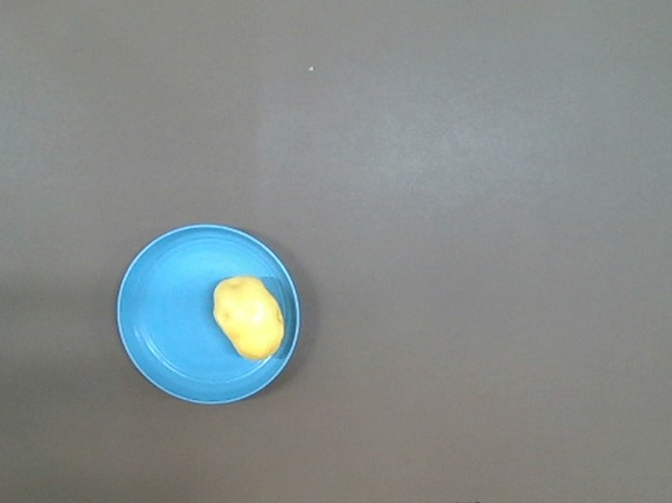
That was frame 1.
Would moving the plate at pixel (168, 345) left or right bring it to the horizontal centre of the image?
right
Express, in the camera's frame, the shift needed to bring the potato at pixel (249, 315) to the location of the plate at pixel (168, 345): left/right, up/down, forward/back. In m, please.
left 0.099 / down 0.034 / forward 0.052
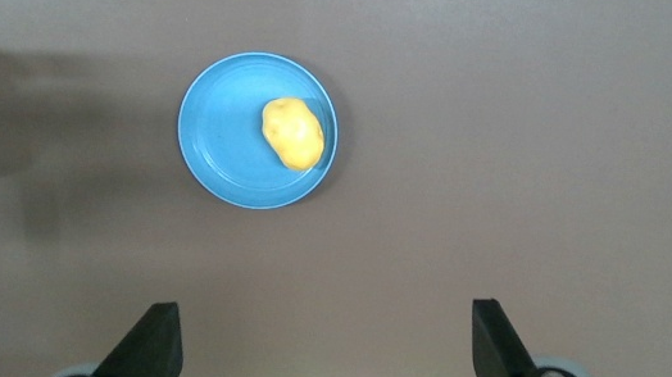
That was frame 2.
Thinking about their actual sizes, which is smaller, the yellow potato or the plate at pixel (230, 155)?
yellow potato
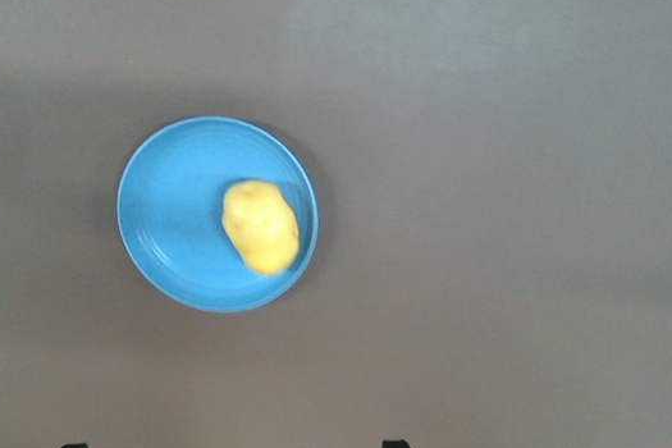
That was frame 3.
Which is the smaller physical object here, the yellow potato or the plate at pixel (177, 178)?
yellow potato
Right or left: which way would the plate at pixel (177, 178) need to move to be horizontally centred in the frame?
right
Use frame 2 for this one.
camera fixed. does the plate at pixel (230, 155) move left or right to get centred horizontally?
right
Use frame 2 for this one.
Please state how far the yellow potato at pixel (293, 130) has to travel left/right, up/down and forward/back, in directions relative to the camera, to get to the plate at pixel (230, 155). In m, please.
left 0.088 / down 0.033 / forward 0.052
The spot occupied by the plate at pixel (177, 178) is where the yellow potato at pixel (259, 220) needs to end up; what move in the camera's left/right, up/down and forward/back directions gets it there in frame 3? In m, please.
left 0.082 / up 0.046 / forward 0.037
